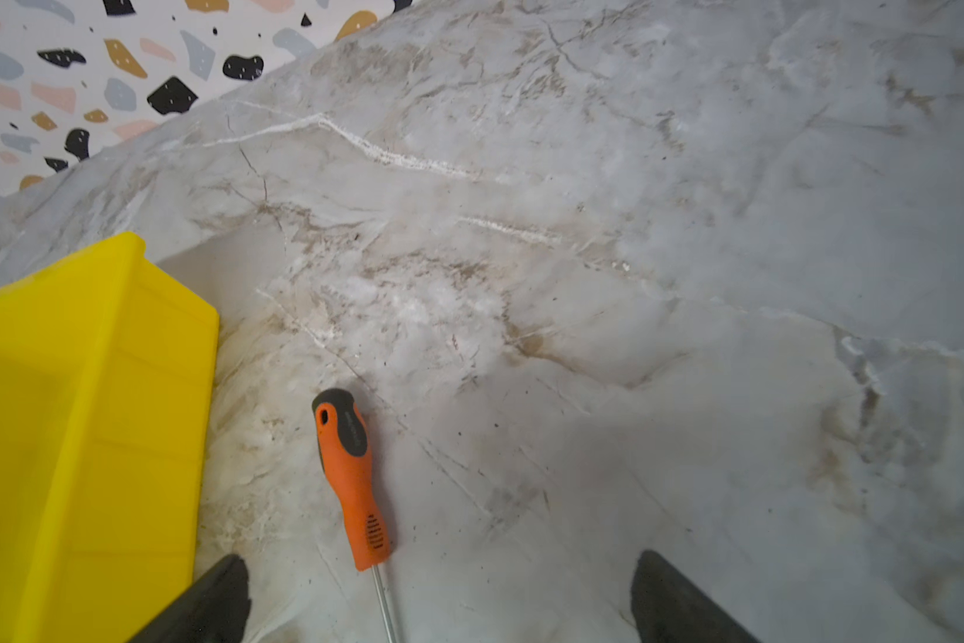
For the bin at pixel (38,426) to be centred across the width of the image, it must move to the right.
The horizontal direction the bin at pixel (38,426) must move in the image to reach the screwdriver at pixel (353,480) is right.
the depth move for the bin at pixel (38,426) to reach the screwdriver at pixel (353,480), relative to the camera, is closer
